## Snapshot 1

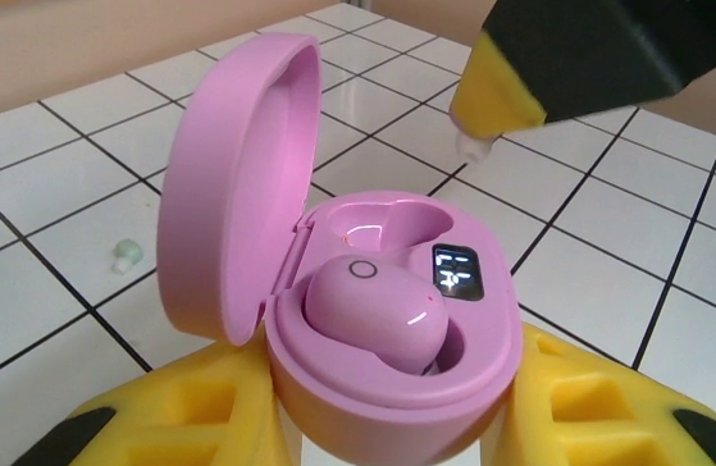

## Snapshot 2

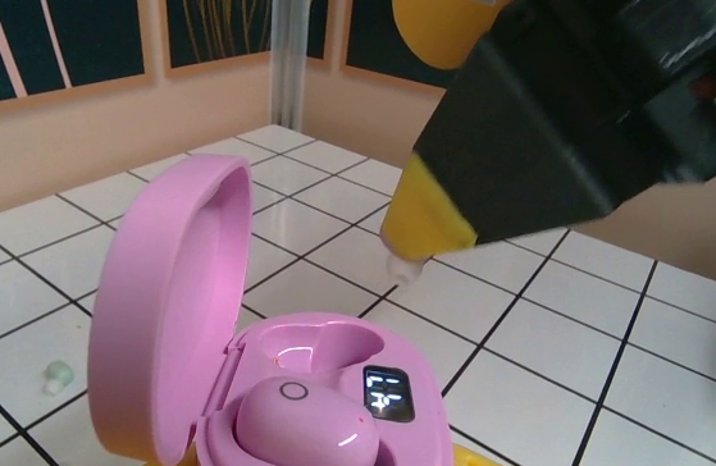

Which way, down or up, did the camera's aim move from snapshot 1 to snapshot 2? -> up
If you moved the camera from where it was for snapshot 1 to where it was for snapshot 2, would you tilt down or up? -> up
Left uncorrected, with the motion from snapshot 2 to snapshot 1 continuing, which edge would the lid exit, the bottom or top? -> top
